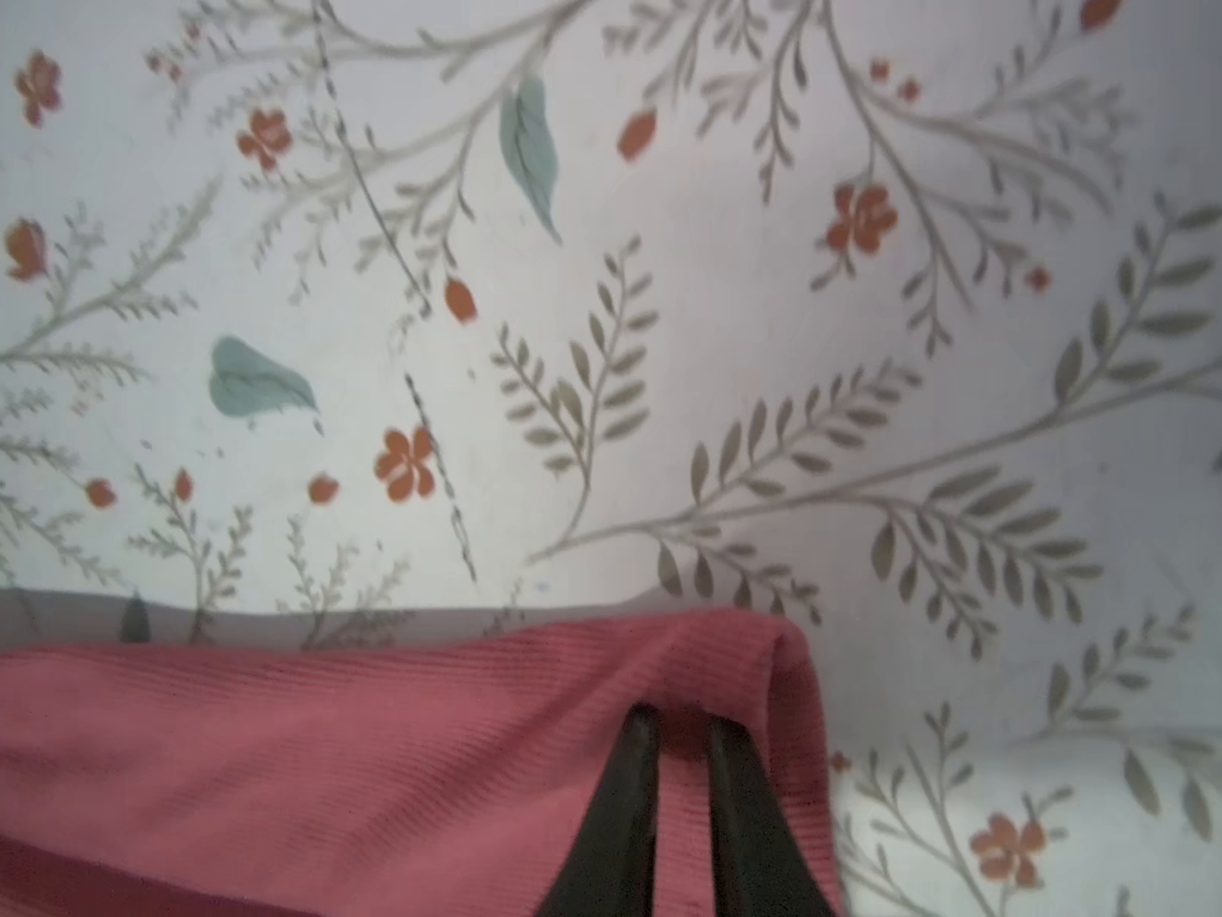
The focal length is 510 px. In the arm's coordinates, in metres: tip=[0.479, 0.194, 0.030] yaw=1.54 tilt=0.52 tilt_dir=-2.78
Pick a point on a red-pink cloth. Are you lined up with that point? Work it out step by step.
Red-pink cloth: at (366, 785)
Spot straight below the gripper: (683, 728)
Error right in the picture ≈ -0.077 m
Error up in the picture ≈ -0.023 m
Picture right, in the arm's axes = (cos(yaw), sin(yaw)) = (cos(1.54), sin(1.54)) = (0.031, 1.000)
Picture up, in the arm's axes = (-sin(yaw), cos(yaw)) = (-1.000, 0.031)
Move = error right · picture right + error up · picture up = -0.077 · (0.031, 1.000) + (-0.023) · (-1.000, 0.031) = (0.021, -0.078) m
Goal = tip + move = (0.479, 0.194) + (0.021, -0.078) = (0.500, 0.116) m
Length of the move = √(0.021² + (-0.078)²) = 0.081 m
Lined up (within 0.02 m)? 0.081 ≥ 0.02, so no
